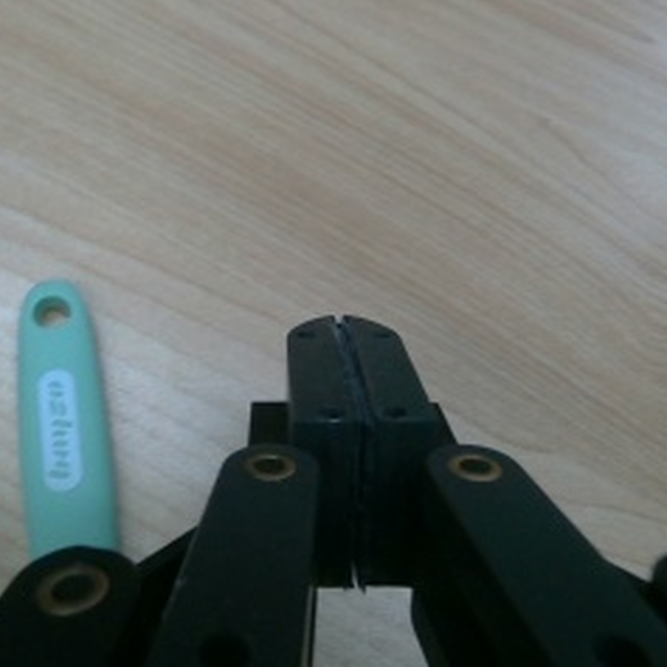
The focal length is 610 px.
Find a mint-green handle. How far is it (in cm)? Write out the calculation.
Position in the image: (66, 426)
Edge pixels: (22, 422), (108, 414)
Apparent size = sqrt((108 - 22)**2 + (422 - 414)**2) = 86 px
Actual size ~ 1.7 cm
Depth = focal length * actual size / apparent size = 610 * 1.7 / 86 = 12.1 cm
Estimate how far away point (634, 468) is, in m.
0.149
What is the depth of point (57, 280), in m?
0.139
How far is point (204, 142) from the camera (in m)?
0.165
